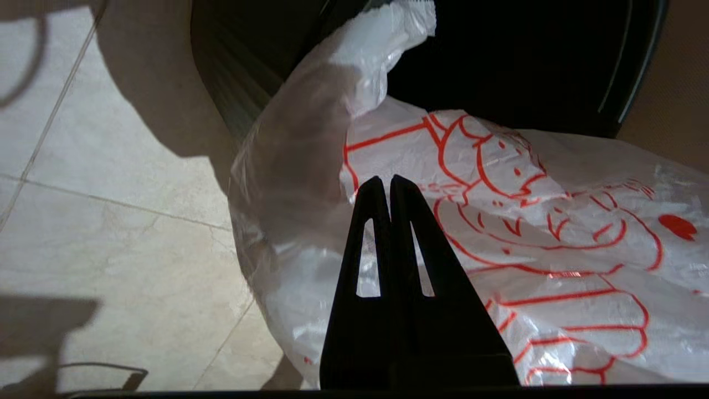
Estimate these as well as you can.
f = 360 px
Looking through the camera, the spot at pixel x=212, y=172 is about 40.7 centimetres away.
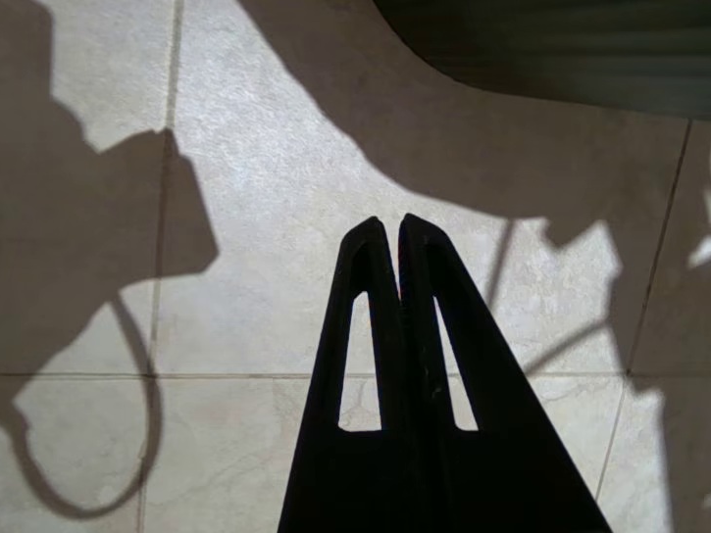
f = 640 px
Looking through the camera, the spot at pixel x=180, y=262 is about 31.2 centimetres away.
